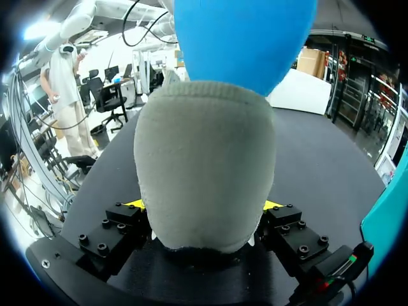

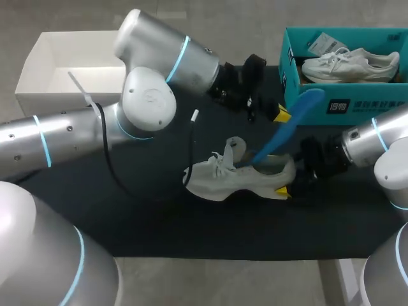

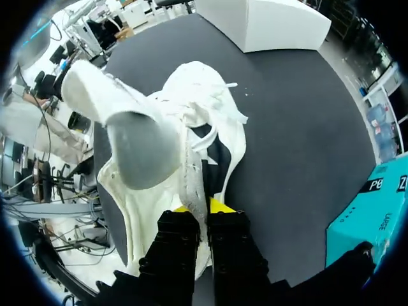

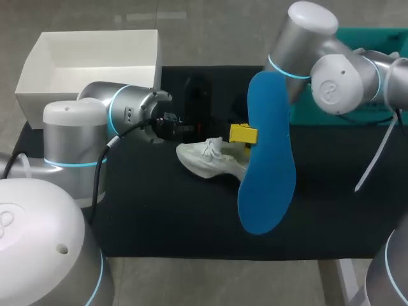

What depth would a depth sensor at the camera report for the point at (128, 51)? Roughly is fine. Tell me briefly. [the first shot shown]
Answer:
I'd estimate 3041 millimetres.
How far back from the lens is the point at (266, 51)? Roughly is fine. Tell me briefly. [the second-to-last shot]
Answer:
237 millimetres, roughly.
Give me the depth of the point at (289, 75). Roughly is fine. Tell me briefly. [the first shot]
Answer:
I'd say 310 millimetres.
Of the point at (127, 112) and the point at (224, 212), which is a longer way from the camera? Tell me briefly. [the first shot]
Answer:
The point at (127, 112) lies farther out.
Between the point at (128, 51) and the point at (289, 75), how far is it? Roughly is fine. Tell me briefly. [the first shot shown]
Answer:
It comes to 5007 millimetres.
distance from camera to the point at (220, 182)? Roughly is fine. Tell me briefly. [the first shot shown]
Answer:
It's about 48 millimetres away.
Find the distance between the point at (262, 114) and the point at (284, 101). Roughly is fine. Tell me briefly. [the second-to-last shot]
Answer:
Estimated: 57 millimetres.
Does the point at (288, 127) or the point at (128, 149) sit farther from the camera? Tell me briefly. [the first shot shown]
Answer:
The point at (288, 127) is further away.
